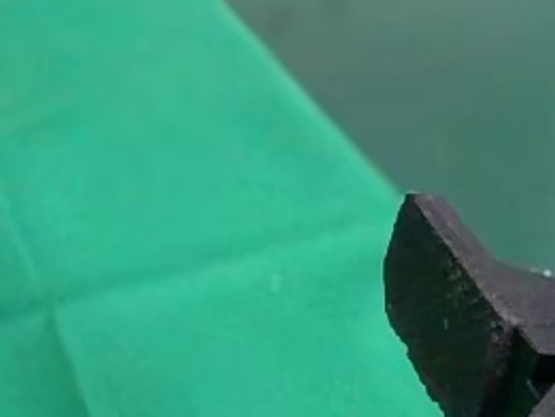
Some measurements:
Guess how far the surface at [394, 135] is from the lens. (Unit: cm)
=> 171.8
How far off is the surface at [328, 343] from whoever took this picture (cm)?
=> 71.6
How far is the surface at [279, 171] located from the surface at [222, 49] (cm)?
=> 19.1
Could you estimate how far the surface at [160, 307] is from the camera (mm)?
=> 733
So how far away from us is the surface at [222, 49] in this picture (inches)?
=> 38.2
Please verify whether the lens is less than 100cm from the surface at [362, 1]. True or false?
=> False.
